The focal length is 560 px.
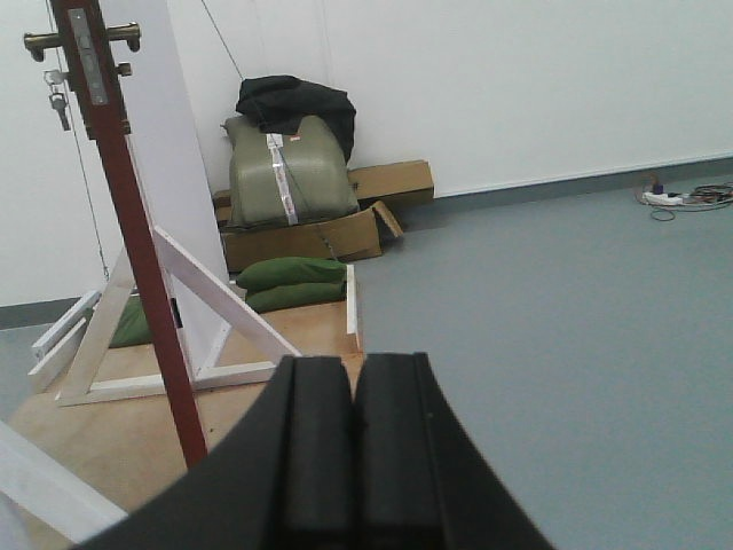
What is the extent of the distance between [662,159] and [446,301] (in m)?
1.83

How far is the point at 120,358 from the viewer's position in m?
2.12

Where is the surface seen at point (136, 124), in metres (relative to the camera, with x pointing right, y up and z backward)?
(-0.598, 0.345, -1.560)

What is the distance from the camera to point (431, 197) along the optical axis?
2997 millimetres

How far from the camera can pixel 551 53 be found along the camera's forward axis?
3.00 metres

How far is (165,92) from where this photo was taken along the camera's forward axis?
1898 mm

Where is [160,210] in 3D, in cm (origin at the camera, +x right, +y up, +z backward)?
(-58.6, 12.0, -171.5)

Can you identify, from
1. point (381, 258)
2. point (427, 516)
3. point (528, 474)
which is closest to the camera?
point (427, 516)

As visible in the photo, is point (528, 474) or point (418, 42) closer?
point (528, 474)

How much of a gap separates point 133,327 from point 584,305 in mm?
1712

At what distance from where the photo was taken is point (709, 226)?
2.56 metres

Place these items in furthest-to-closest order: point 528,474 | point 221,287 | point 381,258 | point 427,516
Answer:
point 381,258, point 221,287, point 528,474, point 427,516

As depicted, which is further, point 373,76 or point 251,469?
point 373,76

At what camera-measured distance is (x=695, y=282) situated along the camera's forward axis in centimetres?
208.7

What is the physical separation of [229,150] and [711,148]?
268.9 centimetres

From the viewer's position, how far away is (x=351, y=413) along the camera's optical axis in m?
0.10

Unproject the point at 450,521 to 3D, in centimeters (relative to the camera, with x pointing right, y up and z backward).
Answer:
(1.2, -3.3, -7.0)

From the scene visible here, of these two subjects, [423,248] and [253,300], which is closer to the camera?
[253,300]

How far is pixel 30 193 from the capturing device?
258.2cm

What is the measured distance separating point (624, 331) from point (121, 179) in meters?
1.60

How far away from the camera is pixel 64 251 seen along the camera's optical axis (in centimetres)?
266.6

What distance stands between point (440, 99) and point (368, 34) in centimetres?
51.1

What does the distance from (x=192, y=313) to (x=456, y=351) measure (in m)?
0.88
